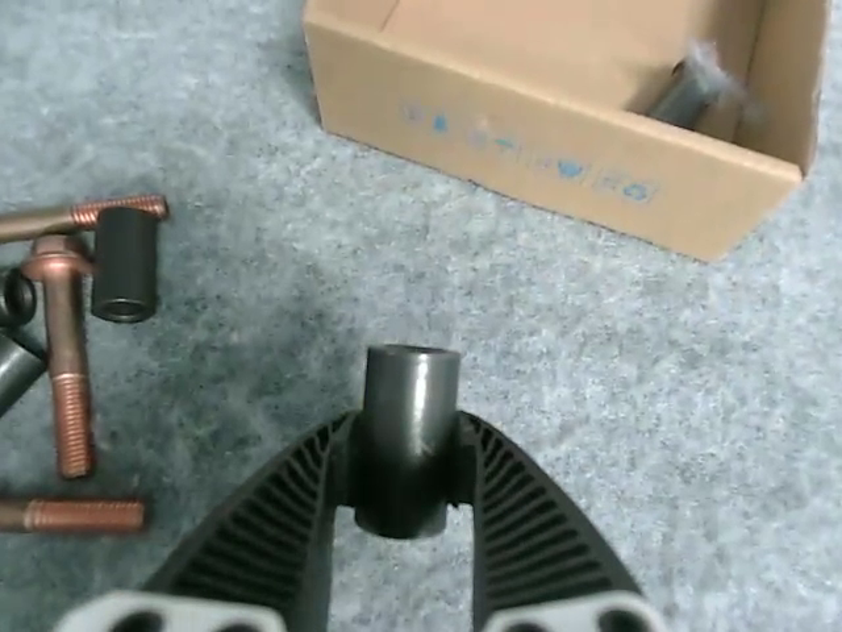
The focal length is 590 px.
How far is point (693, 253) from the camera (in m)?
0.206
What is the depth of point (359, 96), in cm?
19.6
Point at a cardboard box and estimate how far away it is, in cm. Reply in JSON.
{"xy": [553, 150], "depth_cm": 18.5}
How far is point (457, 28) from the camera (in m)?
0.246
